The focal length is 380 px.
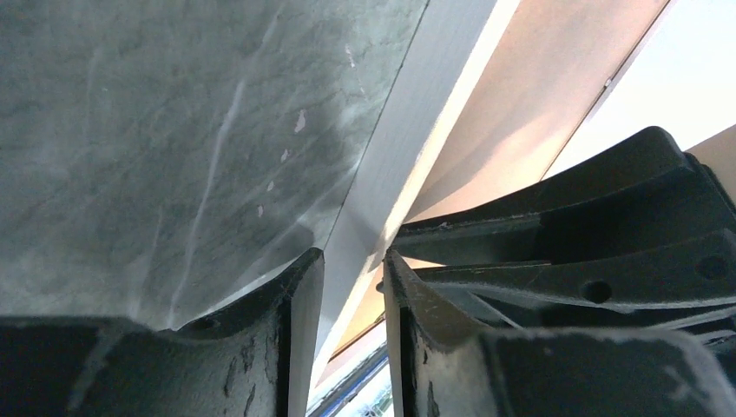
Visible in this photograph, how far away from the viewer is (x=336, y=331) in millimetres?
182

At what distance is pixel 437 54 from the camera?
0.380ft

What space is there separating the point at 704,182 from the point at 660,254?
0.109 feet

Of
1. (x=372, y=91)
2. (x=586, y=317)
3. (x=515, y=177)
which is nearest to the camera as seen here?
(x=372, y=91)

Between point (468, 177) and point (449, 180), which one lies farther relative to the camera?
point (468, 177)

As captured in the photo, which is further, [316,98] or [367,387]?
[367,387]

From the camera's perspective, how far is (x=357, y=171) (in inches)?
5.67

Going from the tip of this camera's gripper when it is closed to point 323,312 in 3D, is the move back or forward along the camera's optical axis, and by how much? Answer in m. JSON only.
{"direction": "forward", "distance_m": 0.025}

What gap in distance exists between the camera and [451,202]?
0.25m

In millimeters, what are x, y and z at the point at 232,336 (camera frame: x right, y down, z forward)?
(-23, 21, 63)

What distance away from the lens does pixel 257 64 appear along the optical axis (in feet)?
0.27

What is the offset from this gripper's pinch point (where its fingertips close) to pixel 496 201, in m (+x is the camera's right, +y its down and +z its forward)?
(0.062, -0.021, 0.013)

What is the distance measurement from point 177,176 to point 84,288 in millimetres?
33

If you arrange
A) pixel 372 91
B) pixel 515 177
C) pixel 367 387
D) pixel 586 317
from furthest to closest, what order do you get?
pixel 367 387 → pixel 515 177 → pixel 586 317 → pixel 372 91

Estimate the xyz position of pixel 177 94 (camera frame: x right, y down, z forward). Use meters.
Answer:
(-0.037, -0.023, 0.073)

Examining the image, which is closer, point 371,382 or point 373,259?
point 373,259

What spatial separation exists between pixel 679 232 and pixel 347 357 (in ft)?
0.70

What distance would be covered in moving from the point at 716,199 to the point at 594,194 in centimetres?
3.7

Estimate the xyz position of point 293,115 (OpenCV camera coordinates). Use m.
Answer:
(-0.020, -0.026, 0.101)

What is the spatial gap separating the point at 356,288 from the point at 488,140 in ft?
0.42

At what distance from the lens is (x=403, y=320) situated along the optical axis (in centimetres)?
7.9

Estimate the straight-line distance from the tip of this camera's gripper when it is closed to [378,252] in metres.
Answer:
0.01

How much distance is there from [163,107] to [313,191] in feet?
0.21

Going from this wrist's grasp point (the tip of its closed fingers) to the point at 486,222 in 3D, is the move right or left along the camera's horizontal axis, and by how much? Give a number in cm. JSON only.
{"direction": "right", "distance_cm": 5.7}

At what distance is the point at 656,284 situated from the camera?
4.87 inches

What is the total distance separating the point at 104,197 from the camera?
0.245 ft

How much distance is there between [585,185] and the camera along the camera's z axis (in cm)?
15.0
